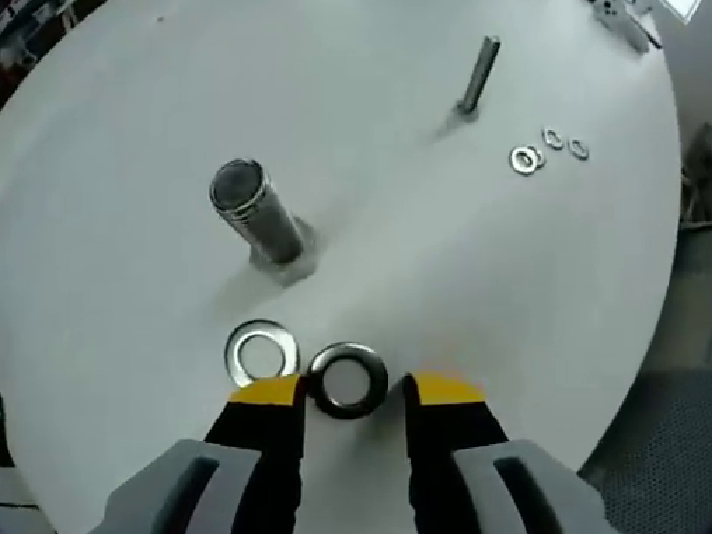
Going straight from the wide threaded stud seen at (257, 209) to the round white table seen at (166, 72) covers 232 millimetres.
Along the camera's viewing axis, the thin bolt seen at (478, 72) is 127 millimetres out.
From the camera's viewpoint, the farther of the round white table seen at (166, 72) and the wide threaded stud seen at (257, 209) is the round white table.
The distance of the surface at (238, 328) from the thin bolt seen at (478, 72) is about 183 millimetres.
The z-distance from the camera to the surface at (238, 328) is 131 millimetres.
